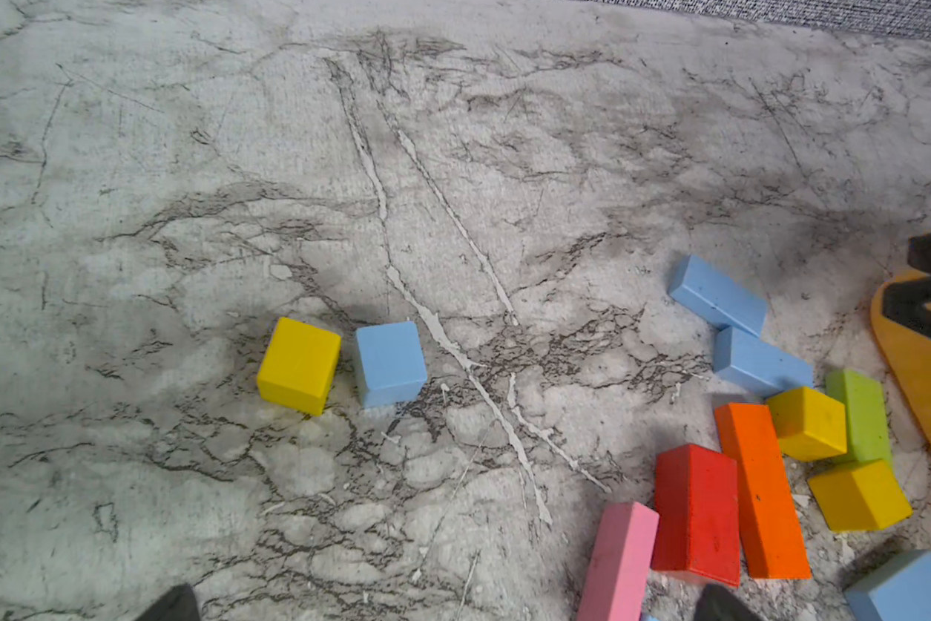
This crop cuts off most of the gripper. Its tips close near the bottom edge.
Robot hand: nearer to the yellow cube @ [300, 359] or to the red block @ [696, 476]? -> yellow cube
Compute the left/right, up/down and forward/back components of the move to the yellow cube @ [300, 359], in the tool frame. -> left: 2.4 in, down: 0.9 in and forward: 5.0 in
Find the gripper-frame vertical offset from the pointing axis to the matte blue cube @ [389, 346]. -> down: 1.0 in
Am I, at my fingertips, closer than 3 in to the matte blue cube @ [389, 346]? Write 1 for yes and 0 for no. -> 0
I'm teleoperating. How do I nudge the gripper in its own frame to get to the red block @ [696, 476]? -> right: 5.0 in, down: 3.4 in and forward: 5.0 in
